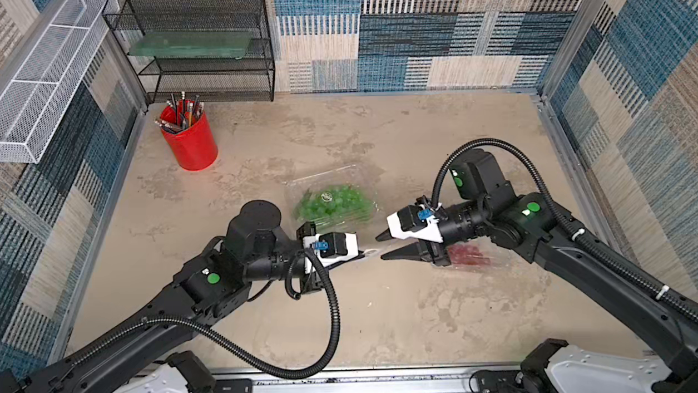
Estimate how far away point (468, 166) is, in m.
0.60
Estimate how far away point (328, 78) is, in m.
1.24
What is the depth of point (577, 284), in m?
0.51
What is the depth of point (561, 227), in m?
0.53
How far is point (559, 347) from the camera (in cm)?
66.7
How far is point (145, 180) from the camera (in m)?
1.06
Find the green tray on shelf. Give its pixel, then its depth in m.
(161, 44), 1.000 m
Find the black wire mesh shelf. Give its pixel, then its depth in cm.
(180, 35), 109.2 cm
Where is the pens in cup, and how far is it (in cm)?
(182, 114), 100.8 cm
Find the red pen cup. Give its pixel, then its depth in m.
(186, 129), 0.971 m
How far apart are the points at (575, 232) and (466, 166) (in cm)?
15.6
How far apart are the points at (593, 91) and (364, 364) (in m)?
0.85
